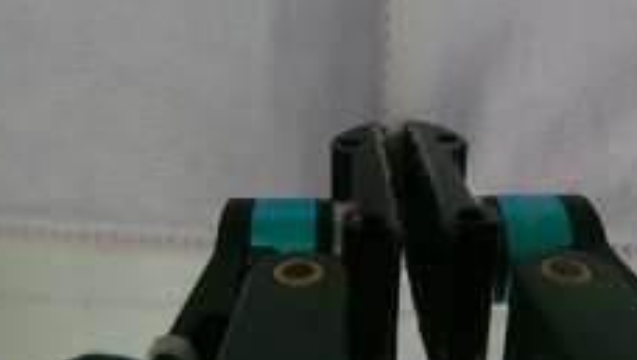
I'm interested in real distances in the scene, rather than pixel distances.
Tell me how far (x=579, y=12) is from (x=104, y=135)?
97 millimetres

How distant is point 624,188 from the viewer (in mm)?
127

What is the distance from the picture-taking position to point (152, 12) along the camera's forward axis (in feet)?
0.374

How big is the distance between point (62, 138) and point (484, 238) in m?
0.085

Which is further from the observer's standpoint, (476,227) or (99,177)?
(99,177)

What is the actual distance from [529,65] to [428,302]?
0.058m

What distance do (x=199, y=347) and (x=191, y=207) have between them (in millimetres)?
53

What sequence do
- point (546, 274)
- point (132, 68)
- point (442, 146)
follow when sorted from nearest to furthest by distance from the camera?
1. point (546, 274)
2. point (442, 146)
3. point (132, 68)

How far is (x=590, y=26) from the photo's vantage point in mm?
118

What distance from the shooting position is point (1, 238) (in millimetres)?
124

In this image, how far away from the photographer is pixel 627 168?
0.126 meters

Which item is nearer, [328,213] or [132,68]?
[328,213]

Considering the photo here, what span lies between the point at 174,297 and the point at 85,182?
30 mm

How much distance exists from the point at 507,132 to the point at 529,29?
0.069 feet

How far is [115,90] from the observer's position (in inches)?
4.63

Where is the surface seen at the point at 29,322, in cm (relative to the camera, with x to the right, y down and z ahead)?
(-6.1, 3.0, 13.0)

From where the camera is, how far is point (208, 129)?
12.0 cm

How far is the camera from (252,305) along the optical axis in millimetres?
66

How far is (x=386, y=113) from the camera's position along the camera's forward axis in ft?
0.397

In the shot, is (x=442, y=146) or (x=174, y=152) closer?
(x=442, y=146)

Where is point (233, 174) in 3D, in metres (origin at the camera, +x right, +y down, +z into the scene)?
(-0.017, -0.001, 0.123)

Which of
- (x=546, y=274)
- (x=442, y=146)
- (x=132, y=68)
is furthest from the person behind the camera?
(x=132, y=68)

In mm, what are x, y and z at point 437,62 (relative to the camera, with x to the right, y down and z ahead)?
(23, -23, 119)
